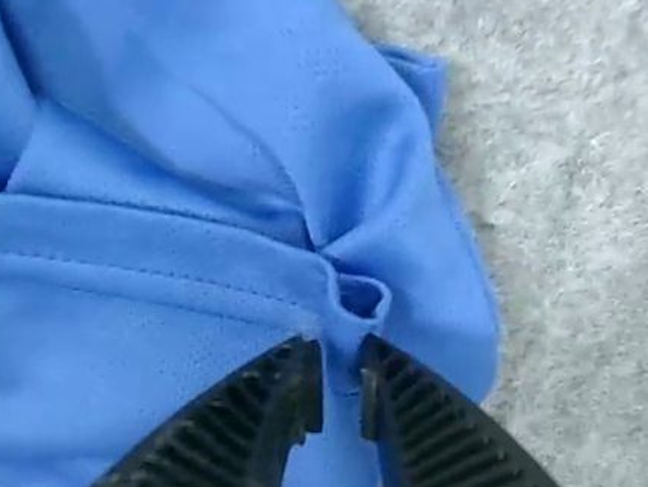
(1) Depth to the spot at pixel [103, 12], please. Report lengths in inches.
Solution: 5.2 inches
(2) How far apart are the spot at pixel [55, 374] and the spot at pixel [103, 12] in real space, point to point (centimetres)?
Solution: 7.6 centimetres
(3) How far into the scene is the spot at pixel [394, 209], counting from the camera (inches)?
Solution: 5.1 inches
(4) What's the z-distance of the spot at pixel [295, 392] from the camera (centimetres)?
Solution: 12.1 centimetres
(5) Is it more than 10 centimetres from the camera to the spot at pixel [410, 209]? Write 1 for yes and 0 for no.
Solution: 1
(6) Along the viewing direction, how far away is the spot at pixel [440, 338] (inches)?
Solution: 5.6 inches
